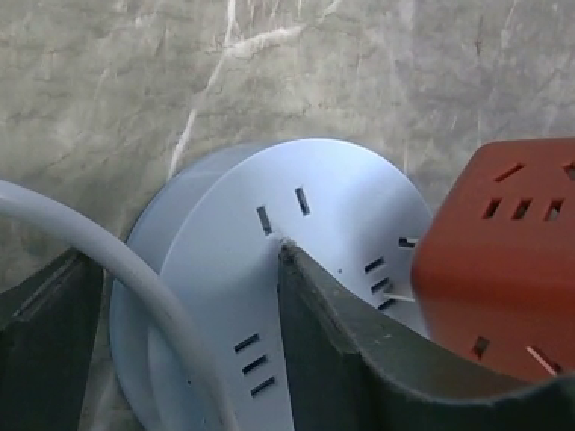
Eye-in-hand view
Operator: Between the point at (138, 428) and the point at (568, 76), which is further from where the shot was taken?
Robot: I'd go with the point at (568, 76).
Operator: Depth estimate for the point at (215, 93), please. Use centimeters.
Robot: Roughly 17.4 centimetres.
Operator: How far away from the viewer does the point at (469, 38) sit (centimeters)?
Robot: Roughly 23.5 centimetres.
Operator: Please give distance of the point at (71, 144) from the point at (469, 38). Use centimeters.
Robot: About 16.0 centimetres.
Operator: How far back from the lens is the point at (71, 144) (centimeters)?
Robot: Estimated at 15.0 centimetres.
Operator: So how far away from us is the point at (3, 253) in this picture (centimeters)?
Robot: 14.2 centimetres or so.
